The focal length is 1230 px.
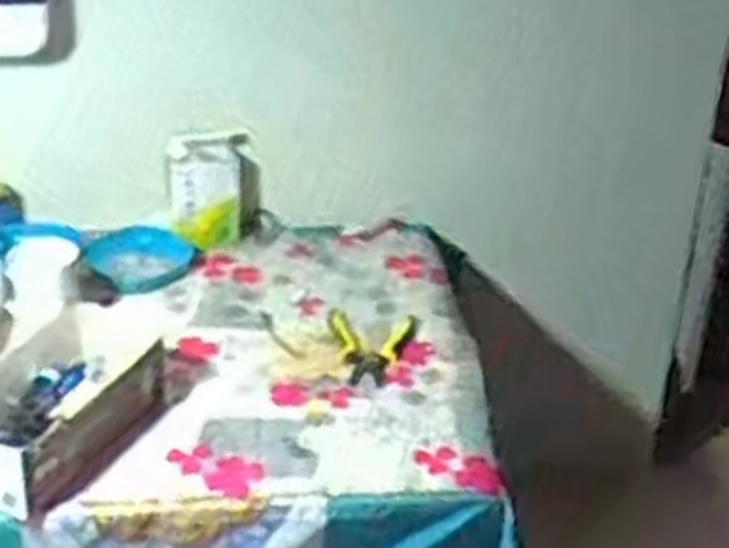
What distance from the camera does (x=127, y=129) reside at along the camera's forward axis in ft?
5.136

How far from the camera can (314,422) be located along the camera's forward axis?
55.00 inches

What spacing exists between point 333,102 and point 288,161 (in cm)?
17.7

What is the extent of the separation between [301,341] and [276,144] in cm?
30.4

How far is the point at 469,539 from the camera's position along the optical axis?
129.7 centimetres

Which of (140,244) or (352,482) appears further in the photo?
(140,244)

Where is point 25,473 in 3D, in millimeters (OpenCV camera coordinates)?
(-331, 195, 1207)

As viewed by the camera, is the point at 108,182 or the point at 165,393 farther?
the point at 108,182

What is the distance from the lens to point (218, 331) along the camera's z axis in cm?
150.8

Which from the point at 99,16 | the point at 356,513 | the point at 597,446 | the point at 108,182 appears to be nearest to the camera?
the point at 356,513

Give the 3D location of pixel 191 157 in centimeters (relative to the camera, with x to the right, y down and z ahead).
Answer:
(-22.3, -15.0, 159.0)

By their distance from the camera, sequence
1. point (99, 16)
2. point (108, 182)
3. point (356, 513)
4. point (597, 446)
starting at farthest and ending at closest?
point (597, 446), point (108, 182), point (99, 16), point (356, 513)

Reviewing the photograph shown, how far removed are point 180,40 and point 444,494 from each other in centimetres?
62.3

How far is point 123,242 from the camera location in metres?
1.621

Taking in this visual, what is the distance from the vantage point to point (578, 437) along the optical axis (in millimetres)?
1854

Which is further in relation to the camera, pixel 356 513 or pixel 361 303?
pixel 361 303

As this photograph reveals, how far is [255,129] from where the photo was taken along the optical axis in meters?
1.647

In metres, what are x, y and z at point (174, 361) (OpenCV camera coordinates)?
(-0.221, 0.102, 1.434)

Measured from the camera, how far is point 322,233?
5.521 feet

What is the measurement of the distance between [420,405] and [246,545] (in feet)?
0.877

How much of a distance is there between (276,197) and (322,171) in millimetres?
94

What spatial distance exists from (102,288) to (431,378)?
1.450 feet

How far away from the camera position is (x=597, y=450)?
6.027 feet
